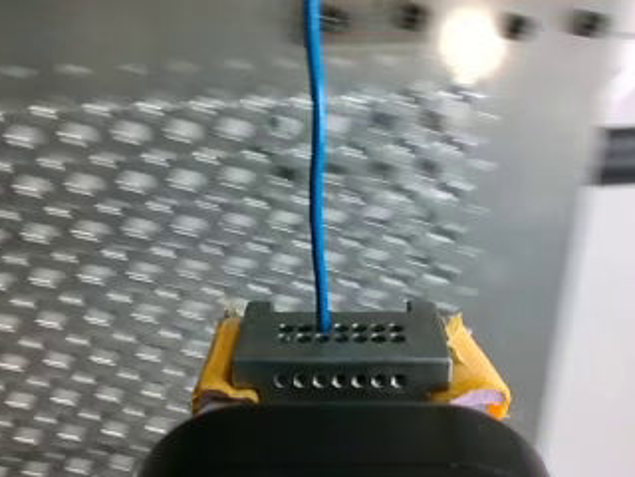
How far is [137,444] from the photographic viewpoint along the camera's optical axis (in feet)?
0.946

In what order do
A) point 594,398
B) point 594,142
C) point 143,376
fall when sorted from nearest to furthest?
point 594,142, point 143,376, point 594,398

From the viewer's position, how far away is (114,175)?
24.4cm

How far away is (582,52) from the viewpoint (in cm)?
24.0

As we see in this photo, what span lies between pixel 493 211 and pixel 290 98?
0.330ft

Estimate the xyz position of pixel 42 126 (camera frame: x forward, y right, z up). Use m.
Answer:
(0.235, -0.106, 0.043)

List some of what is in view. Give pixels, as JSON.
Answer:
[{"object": "cable", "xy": [316, 158]}]

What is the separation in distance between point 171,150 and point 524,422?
21.8 centimetres

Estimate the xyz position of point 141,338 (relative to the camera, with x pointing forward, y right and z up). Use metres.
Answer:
(0.270, -0.079, -0.045)

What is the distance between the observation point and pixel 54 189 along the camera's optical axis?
0.244 m

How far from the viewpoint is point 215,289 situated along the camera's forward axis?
10.40 inches

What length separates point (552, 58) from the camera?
0.240 metres

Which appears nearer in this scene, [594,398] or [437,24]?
[437,24]

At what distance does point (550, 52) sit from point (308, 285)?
138mm

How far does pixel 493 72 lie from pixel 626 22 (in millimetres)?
73

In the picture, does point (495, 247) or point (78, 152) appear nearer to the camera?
point (78, 152)

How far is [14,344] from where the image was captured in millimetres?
266

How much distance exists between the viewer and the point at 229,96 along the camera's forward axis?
236mm
